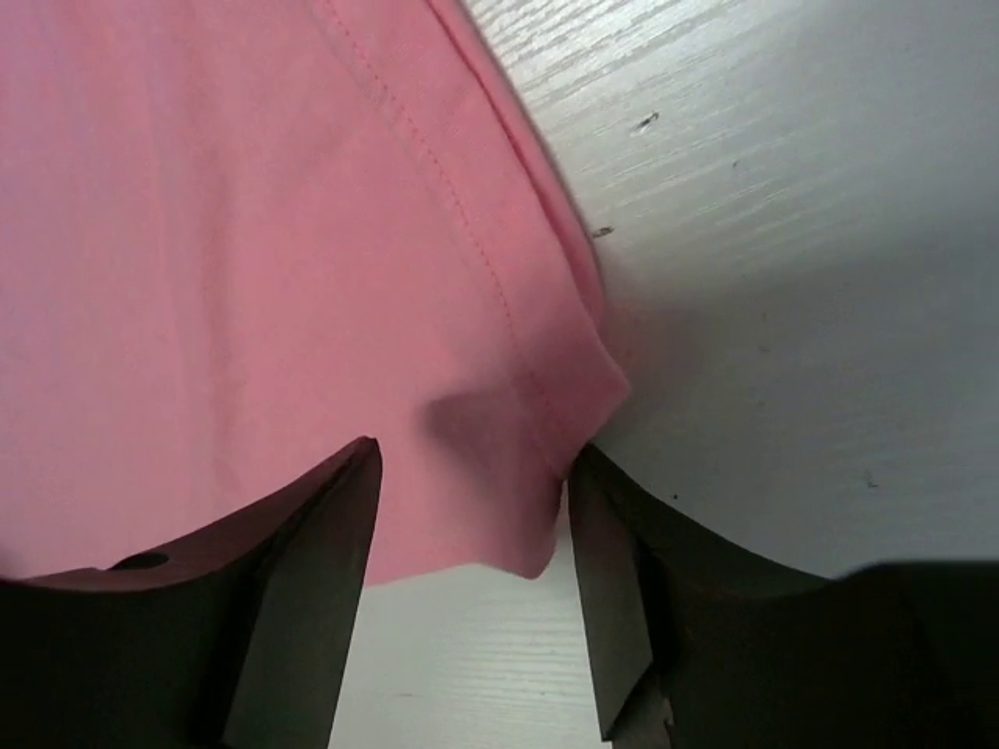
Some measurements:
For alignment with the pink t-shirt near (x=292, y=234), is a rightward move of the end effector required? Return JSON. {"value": false}
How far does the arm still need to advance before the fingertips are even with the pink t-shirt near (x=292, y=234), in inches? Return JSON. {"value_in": 1.7}
